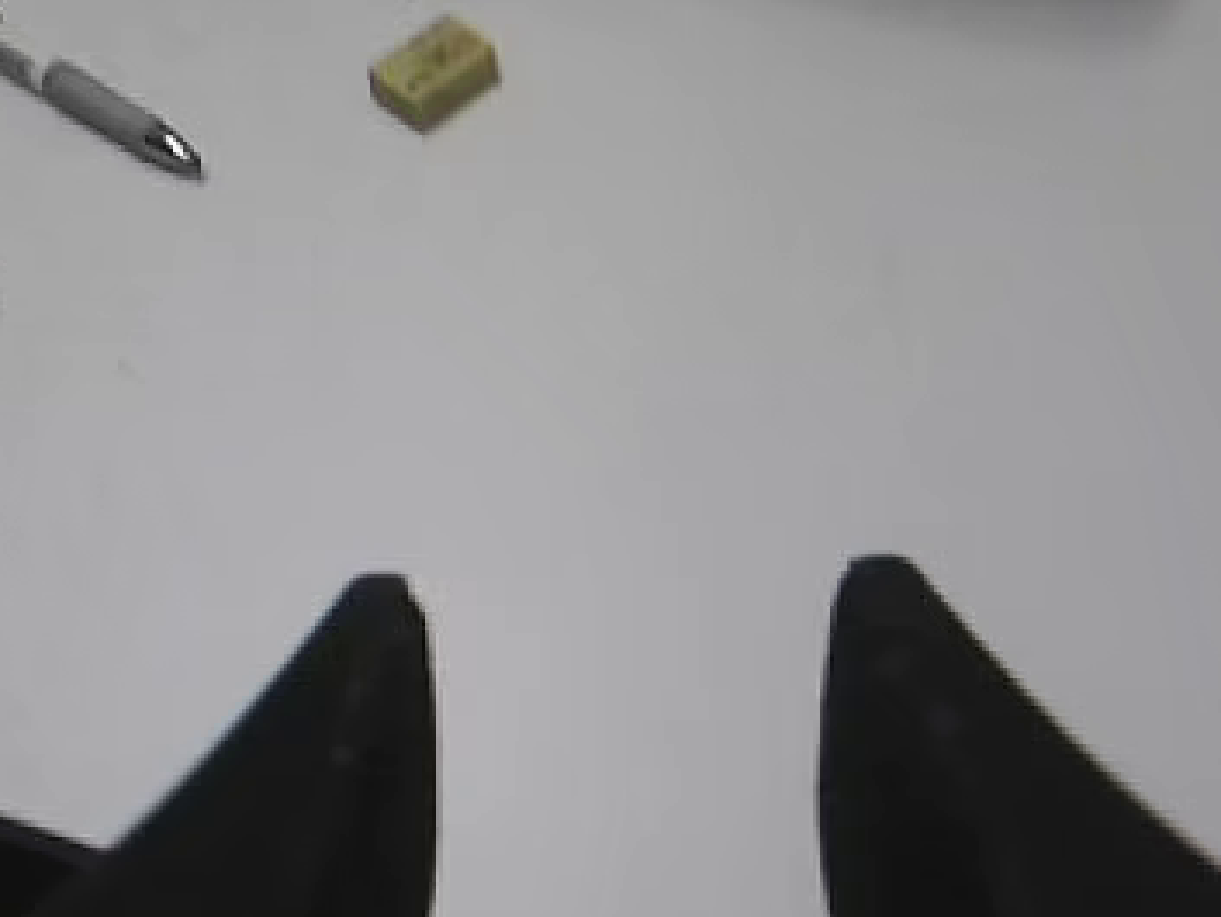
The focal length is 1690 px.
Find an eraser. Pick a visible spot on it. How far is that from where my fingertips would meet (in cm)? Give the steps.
Where the fingertips would meet: pixel (634, 705), depth ~ 12.1 cm
Eraser: pixel (447, 64), depth ~ 47.3 cm
Forward = object depth - fingertip depth = 47.3 - 12.1 = 35.2 cm
Right of the fingertips ~ -5.5 cm
Down from the fingertips ~ -10.5 cm
Distance = sqrt(forward**2 + right**2 + down**2) = sqrt(35.2**2 + (-5.5)**2 + (-10.5)**2) = 37.1 cm
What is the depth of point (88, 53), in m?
0.492
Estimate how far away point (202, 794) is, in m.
0.088
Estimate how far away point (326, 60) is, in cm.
49.0
